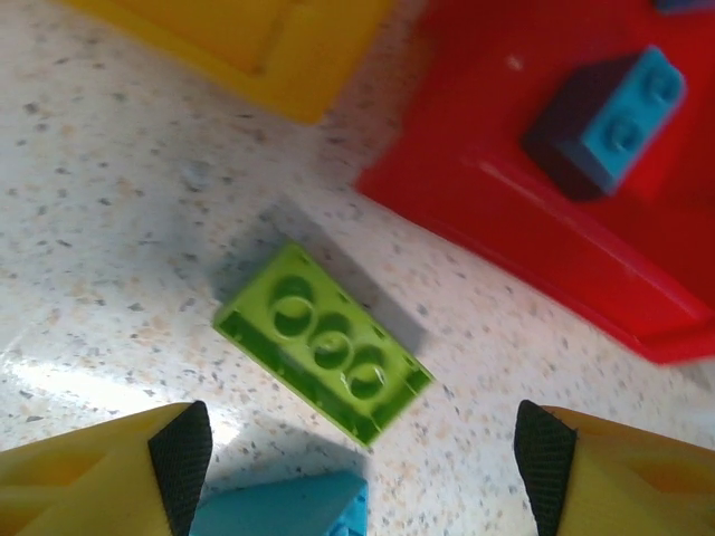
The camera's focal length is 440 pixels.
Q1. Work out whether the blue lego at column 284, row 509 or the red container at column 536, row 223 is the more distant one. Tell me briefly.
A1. Looks like the blue lego.

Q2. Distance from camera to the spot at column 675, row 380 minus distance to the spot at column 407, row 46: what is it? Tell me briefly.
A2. About 6.5 centimetres further away.

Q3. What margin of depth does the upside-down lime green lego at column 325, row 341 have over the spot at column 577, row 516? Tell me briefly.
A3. Roughly 6.2 centimetres farther from the camera.

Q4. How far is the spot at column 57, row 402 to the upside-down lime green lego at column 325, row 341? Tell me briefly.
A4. It's about 7.7 centimetres.

